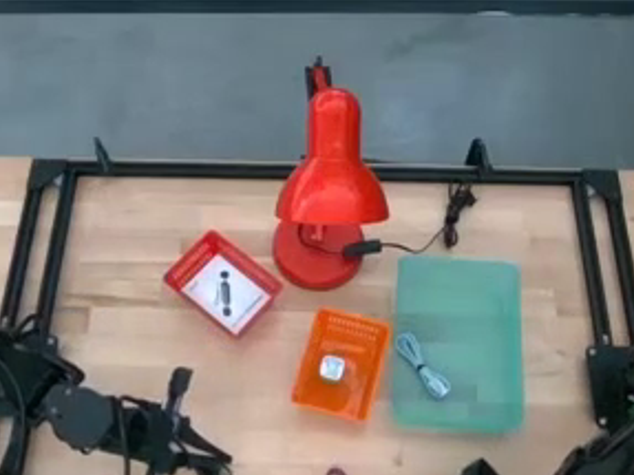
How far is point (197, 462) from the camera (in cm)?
84.5
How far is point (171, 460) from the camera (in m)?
0.830
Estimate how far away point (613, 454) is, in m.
0.773
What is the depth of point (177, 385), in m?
0.843
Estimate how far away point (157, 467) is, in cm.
82.1
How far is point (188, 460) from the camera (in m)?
0.840
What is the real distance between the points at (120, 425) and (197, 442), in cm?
9.5
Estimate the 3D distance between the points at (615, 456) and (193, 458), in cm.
48.1
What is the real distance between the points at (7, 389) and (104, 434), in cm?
11.8
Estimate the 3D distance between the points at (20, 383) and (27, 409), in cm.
3.2
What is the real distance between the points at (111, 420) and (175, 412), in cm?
7.9
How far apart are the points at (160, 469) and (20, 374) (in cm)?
19.2
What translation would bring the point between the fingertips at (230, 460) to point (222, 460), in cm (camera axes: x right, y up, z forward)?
-1.0, 0.2, -1.0
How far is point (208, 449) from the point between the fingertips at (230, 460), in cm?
3.3
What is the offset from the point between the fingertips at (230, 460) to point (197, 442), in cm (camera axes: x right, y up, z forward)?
-3.8, 2.6, -1.8
